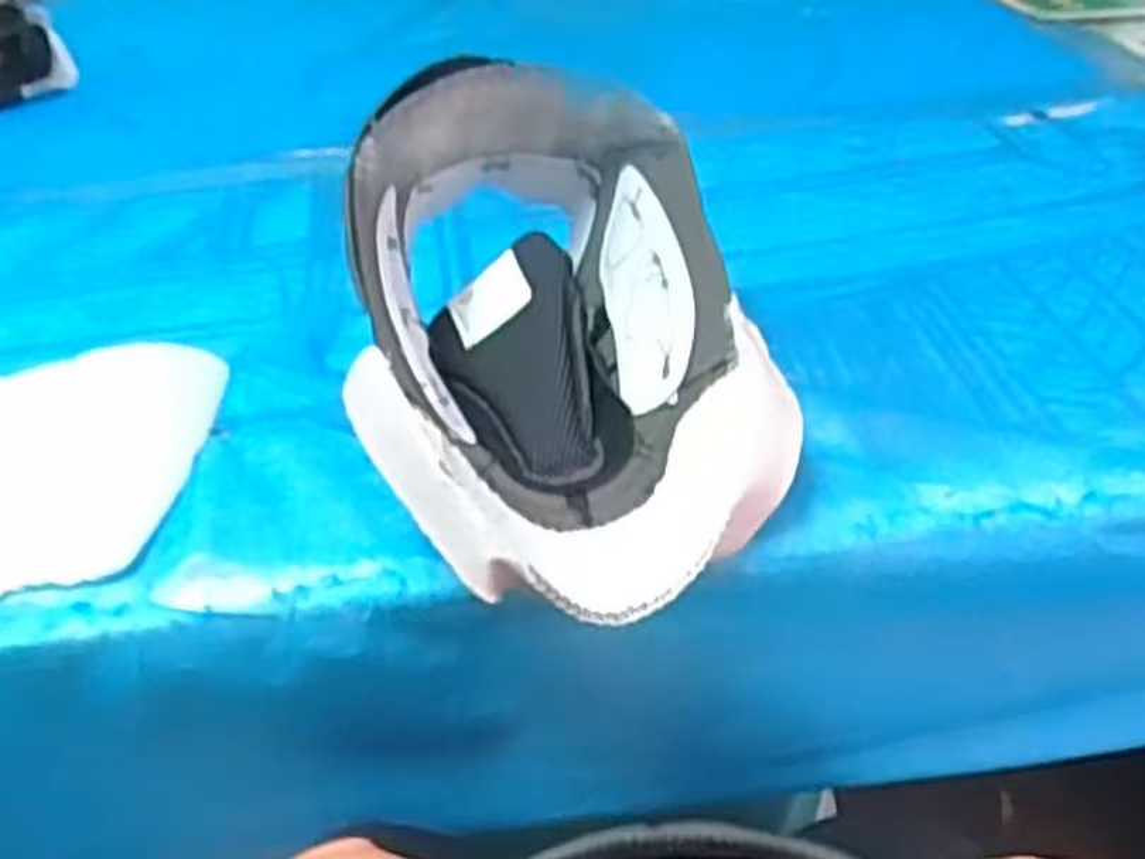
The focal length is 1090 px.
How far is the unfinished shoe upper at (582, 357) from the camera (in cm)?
48.5
